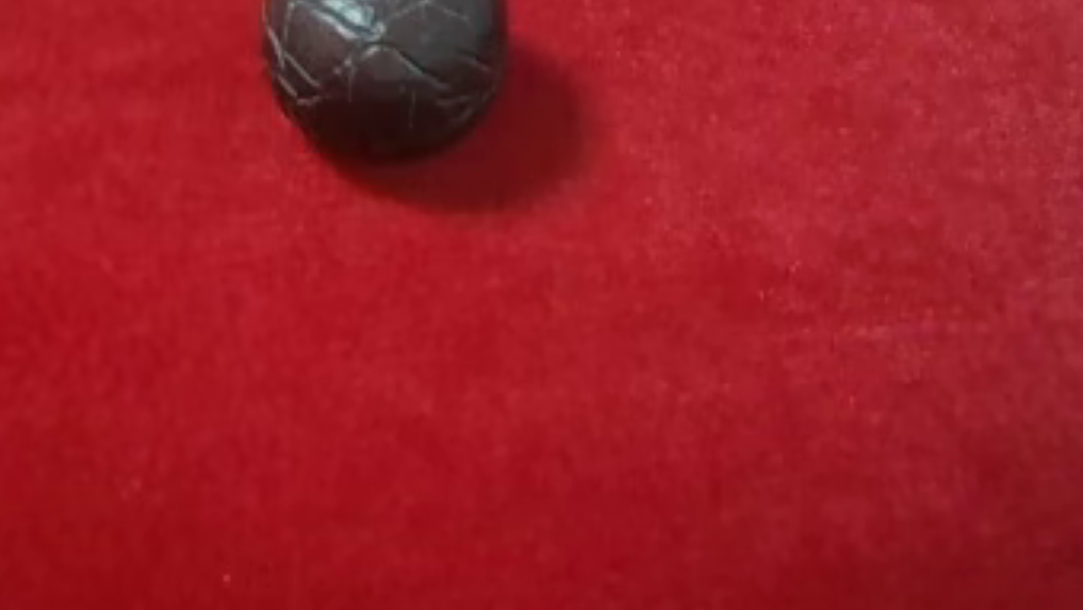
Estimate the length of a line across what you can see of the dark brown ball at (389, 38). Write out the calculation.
Physical size ~ 5.5 cm
Edges: (266, 38), (506, 38)
Size in pixels = 506 - 266 = 240 px
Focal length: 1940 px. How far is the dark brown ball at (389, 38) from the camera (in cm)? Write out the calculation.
Distance = focal length * physical size / size in pixels = 1940 * 5.5 / 240 = 44.5 cm
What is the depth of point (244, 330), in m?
0.438
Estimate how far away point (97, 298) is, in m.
0.443
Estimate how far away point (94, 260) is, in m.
0.449
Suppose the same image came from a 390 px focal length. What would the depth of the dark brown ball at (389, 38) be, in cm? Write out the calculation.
Distance = focal length * physical size / size in pixels = 390 * 5.5 / 240 = 8.9 cm
